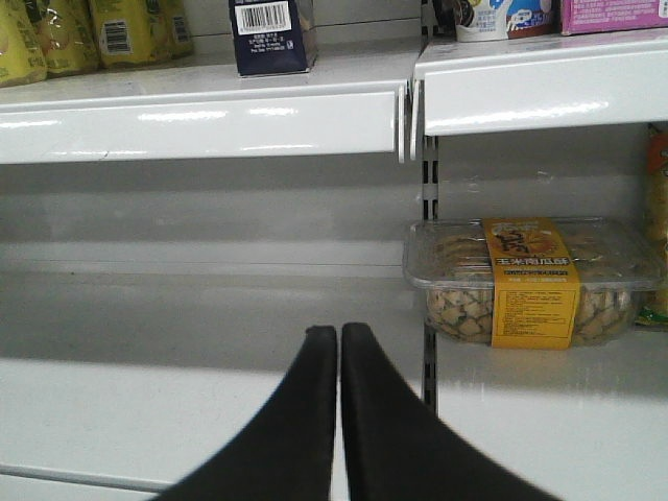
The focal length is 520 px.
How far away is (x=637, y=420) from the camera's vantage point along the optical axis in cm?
42.7

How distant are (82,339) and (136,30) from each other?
1.206 ft

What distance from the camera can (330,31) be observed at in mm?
571

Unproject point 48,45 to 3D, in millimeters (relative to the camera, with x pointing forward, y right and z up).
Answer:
(439, -242, 158)

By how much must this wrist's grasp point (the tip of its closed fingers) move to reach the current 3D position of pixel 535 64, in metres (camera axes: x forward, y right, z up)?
(0.098, 0.084, 0.101)

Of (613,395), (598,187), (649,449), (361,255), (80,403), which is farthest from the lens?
(361,255)

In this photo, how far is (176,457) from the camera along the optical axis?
0.440m

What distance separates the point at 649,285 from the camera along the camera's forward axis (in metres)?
0.456

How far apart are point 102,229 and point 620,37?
0.690 m

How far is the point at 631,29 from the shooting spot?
298 millimetres

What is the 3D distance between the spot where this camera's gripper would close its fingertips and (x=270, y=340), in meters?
0.474

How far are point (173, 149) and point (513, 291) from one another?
334 mm

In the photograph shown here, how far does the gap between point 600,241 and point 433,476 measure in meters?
0.534

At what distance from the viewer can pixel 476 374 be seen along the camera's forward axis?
49.4 centimetres

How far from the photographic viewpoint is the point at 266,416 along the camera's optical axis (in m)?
0.078

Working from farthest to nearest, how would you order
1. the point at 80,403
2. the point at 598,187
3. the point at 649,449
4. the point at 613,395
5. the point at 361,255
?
the point at 361,255 > the point at 598,187 > the point at 80,403 > the point at 613,395 > the point at 649,449

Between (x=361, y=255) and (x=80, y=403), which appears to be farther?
(x=361, y=255)

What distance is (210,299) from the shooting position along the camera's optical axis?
67.8 cm

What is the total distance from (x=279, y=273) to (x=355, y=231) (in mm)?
129

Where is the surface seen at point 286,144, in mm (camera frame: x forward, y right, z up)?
(258, -24, 44)

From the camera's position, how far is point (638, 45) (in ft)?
0.705

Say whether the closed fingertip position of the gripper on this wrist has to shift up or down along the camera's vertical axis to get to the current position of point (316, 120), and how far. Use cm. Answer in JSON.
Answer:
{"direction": "up", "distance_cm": 8.5}

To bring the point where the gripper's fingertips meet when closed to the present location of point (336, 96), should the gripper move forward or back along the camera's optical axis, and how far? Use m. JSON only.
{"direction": "forward", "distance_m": 0.129}

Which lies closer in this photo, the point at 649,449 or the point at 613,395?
the point at 649,449

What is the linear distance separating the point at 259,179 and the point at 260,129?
403mm

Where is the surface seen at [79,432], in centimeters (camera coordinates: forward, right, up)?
(47.9, -23.6, -18.6)
